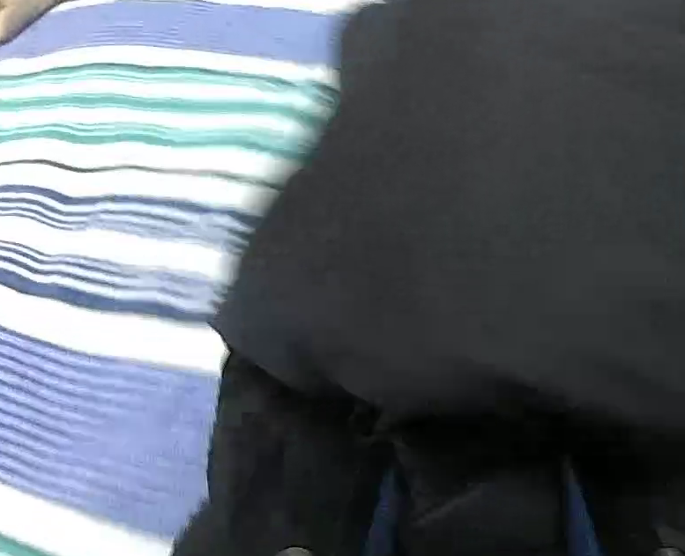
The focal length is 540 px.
(1) From the viewpoint of this shot, is the surface at 428,338 under 1.9 inches away? Answer in JSON.
Solution: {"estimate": false}
(2) Which is closer to the camera if you compare the surface at 227,151 and the surface at 413,447? Answer in JSON.
Solution: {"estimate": "surface at 413,447"}
(3) How much distance separates the camera from the surface at 538,137 (inches)? Answer in JSON.
Solution: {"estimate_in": 4.2}
(4) Which is closest to the camera between the surface at 488,418 and the surface at 241,51? Answer in JSON.
Solution: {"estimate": "surface at 488,418"}
(5) For this image, determine the depth of the surface at 554,321. Measure in inches. Answer in JSON.
Solution: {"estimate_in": 3.6}
(6) In the actual world, the surface at 413,447 is how far from the surface at 227,151 (inches)? Answer in JSON.
Solution: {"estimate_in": 5.3}
